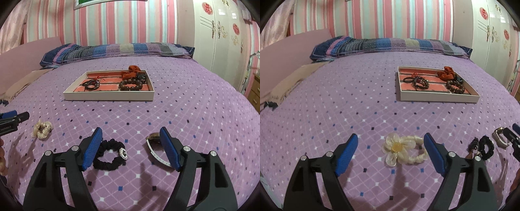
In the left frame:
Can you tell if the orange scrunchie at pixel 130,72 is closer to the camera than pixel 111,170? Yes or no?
No

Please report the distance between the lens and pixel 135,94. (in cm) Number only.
31.7

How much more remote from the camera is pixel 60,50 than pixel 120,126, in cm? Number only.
93.4

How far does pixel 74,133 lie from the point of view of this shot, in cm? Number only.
21.2

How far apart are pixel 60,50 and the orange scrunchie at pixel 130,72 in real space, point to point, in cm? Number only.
150.6

